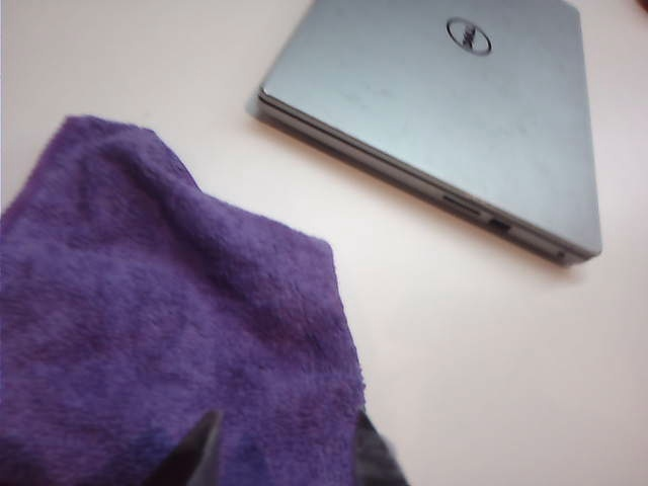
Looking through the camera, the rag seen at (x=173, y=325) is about 16.5 cm away.
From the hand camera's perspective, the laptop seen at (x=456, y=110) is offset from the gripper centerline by 1.0 cm up.
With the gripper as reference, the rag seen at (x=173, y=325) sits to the left.
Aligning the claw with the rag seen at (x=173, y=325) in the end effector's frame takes 4.8 cm left and 2.6 cm down.
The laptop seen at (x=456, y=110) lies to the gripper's right.
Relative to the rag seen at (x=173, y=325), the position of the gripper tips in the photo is lower.
